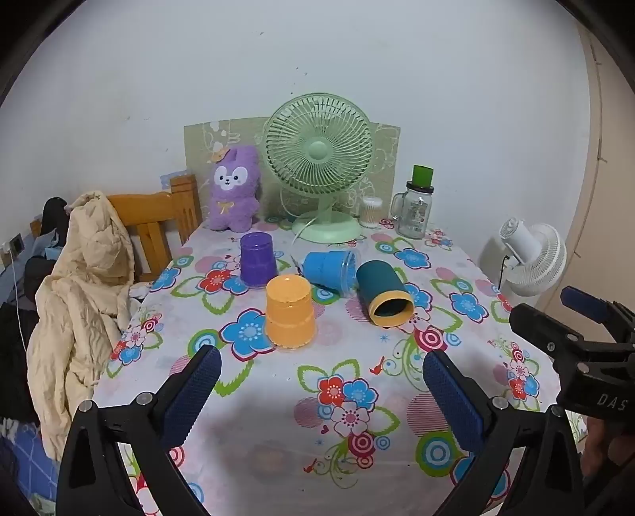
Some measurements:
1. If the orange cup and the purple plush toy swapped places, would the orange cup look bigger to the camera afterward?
no
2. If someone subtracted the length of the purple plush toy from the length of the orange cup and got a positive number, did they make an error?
yes
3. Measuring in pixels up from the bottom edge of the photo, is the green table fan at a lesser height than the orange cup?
no
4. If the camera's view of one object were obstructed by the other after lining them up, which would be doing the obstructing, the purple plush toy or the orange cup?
the orange cup
